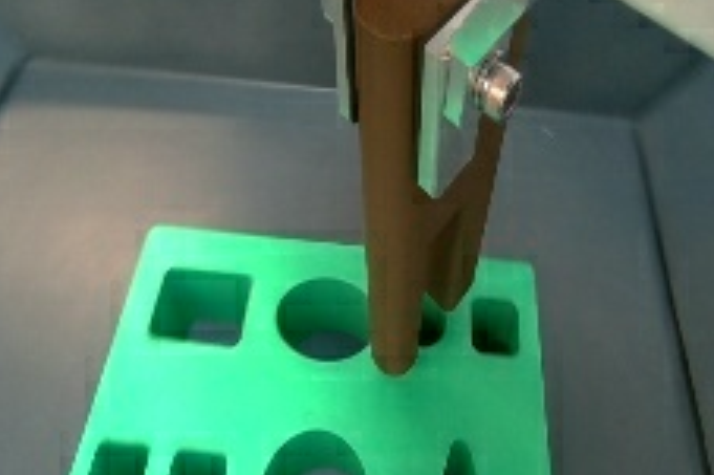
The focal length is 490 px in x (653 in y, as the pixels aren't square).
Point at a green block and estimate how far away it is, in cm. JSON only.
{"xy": [218, 394], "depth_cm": 25.3}
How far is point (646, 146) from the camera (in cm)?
39.6
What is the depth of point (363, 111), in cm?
13.2
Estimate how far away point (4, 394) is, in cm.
30.3
